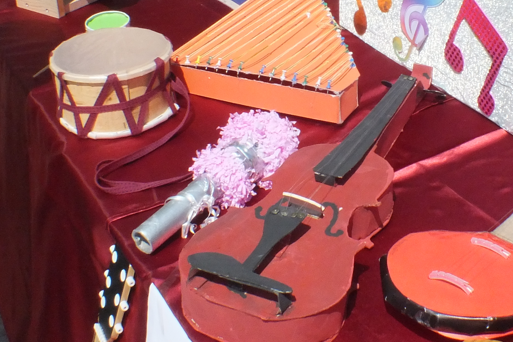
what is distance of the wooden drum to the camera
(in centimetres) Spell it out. one hundred fifteen centimetres
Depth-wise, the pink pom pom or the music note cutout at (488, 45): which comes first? the pink pom pom
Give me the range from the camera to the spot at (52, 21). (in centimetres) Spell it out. one hundred fifty-three centimetres
